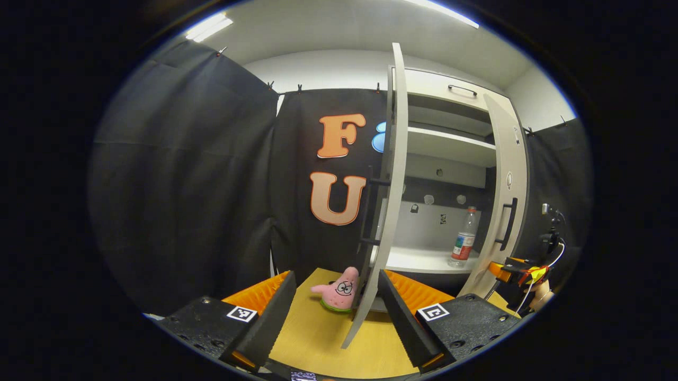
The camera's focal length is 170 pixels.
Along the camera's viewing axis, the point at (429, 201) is 655 millimetres out.
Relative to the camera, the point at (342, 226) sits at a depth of 871 millimetres.
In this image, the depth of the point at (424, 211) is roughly 659 millimetres.
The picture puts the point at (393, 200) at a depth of 189 millimetres.
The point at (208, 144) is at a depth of 508 millimetres.
